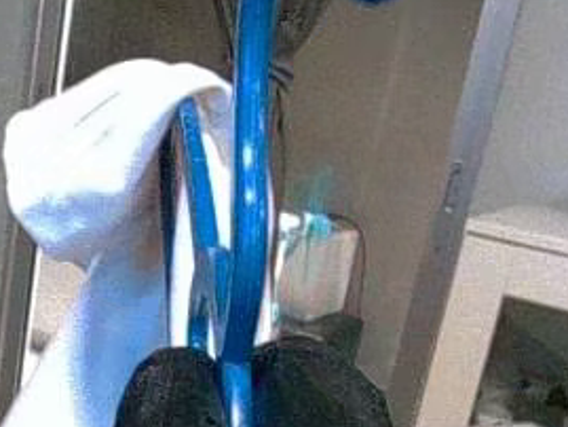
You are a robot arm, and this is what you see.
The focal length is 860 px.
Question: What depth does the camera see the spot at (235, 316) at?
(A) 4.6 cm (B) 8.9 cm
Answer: (B)

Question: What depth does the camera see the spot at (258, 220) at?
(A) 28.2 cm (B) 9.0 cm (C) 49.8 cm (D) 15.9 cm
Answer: (B)

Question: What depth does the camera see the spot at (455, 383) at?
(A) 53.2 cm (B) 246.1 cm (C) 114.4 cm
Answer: (C)

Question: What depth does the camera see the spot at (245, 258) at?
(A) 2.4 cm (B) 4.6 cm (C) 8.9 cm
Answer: (C)

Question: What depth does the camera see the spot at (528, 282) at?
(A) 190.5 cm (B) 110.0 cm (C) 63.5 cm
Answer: (B)

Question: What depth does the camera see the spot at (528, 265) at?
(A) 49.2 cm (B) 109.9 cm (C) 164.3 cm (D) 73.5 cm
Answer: (B)

